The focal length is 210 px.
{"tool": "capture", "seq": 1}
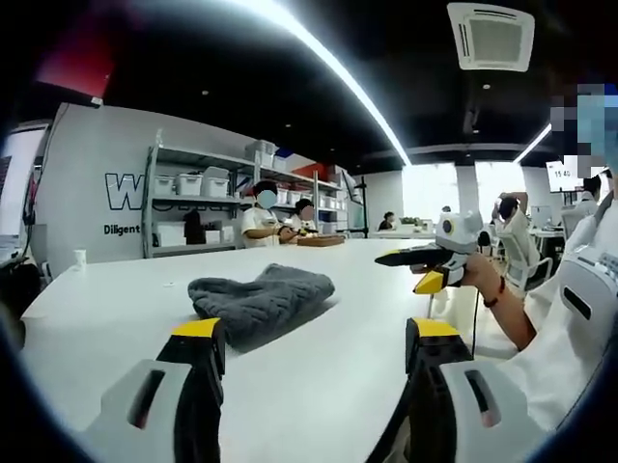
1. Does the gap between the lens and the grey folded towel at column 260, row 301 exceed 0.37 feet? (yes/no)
Yes.
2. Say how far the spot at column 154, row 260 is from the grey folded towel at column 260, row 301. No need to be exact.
3 feet.
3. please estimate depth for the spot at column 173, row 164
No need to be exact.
7 feet.
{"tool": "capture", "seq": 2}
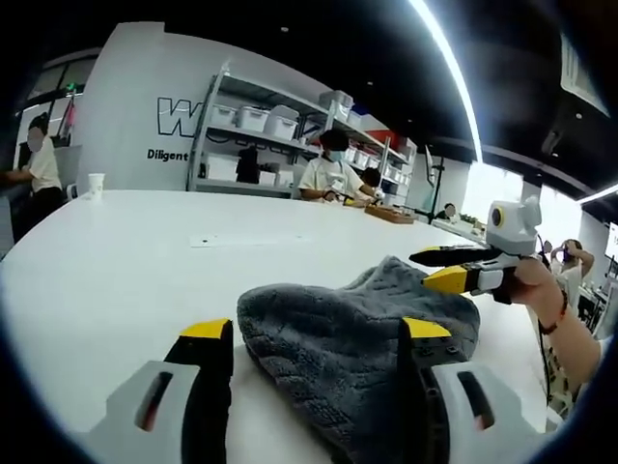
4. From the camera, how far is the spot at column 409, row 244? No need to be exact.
2 feet.
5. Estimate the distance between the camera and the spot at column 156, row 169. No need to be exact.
6 feet.
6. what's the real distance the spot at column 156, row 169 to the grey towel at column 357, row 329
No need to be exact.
9 feet.
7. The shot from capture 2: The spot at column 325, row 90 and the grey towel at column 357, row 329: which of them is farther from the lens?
The spot at column 325, row 90.
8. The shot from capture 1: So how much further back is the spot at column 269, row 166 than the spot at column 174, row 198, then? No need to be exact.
4 feet.
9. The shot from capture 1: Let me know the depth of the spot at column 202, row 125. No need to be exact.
8 feet.
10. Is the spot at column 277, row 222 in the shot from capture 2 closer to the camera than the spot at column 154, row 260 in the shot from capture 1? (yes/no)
Yes.
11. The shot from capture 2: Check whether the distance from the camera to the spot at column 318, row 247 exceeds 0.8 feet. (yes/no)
Yes.
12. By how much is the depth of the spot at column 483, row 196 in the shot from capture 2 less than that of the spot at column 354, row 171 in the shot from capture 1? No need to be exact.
6 feet.
